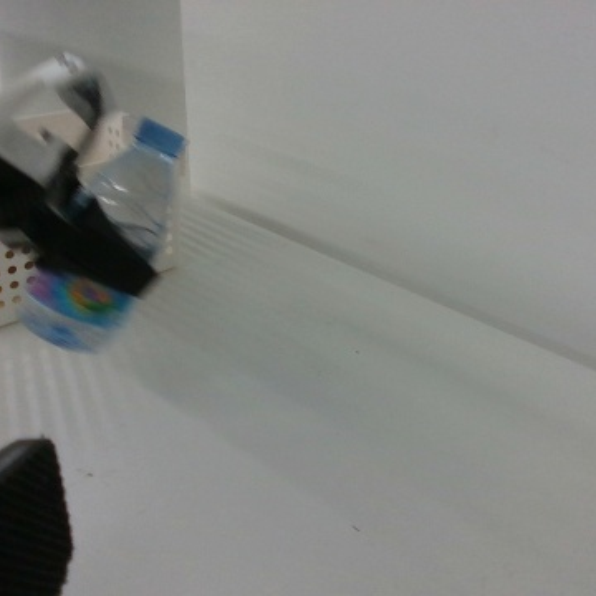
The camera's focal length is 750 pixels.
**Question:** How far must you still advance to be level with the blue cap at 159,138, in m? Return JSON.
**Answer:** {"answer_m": 0.37}

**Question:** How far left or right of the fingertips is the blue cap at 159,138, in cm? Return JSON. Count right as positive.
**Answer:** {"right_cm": -11}

